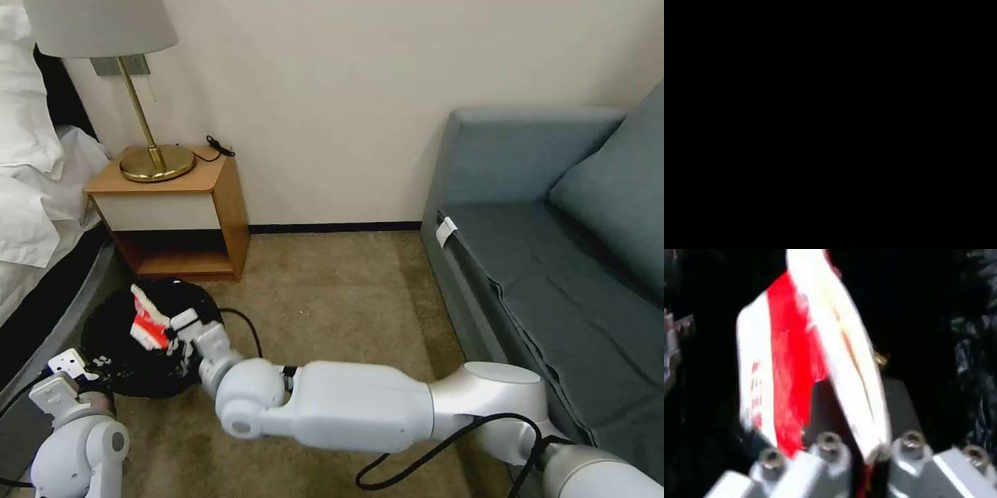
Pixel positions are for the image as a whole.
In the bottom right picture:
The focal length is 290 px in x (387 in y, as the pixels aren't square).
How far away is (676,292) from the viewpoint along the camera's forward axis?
0.22 metres

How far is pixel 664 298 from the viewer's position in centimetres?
21.3

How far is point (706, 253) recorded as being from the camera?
0.24 meters

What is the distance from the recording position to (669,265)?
216 mm

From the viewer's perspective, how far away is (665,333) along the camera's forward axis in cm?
18.4

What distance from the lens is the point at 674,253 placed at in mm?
218
